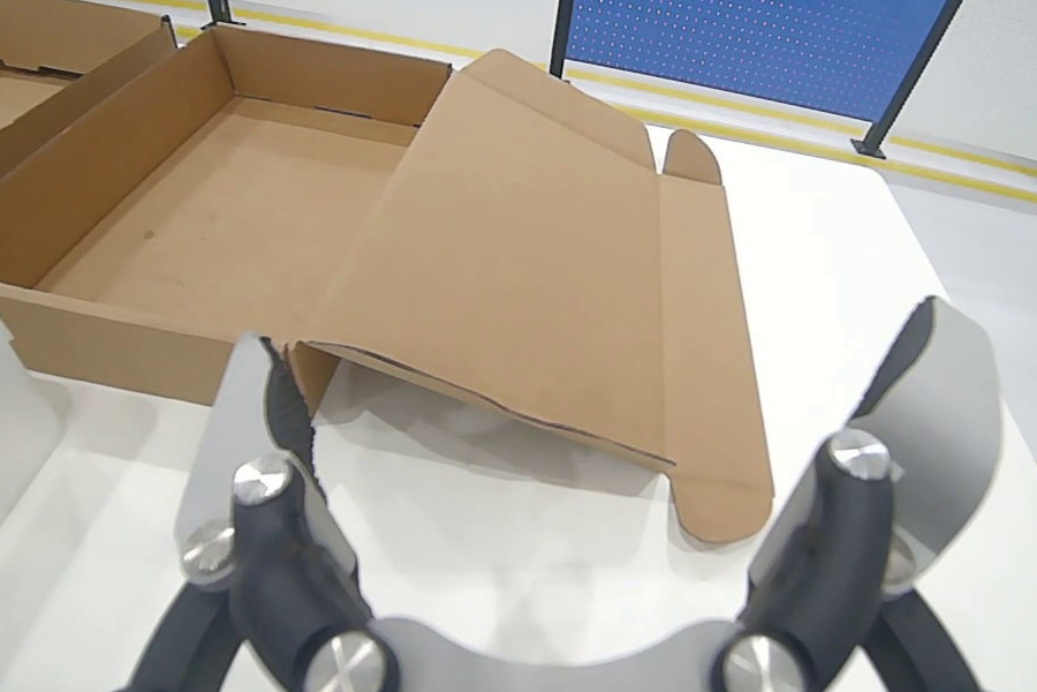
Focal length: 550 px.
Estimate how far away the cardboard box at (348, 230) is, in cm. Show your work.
Actual size ≈ 48.2 cm
Opposite edges: (39, 151), (746, 332)
Size in pixels = √((746 - 39)² + (332 - 151)²) = 730 px
Depth = focal length · actual size / size in pixels = 550 · 48.2 / 730 = 36.3 cm
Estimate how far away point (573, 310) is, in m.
0.339
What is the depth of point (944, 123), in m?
2.415
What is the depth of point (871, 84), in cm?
235.2
